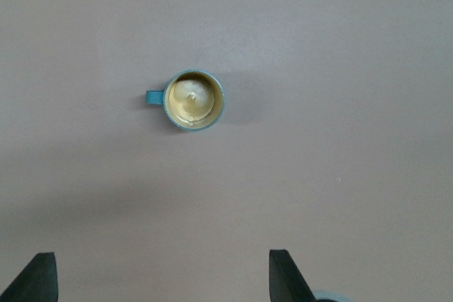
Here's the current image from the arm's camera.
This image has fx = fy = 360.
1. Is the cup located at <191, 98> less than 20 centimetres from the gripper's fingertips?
no
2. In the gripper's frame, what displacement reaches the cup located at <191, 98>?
2.2 centimetres right / 5.5 centimetres up / 41.9 centimetres forward
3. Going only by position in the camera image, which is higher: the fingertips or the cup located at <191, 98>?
the cup located at <191, 98>
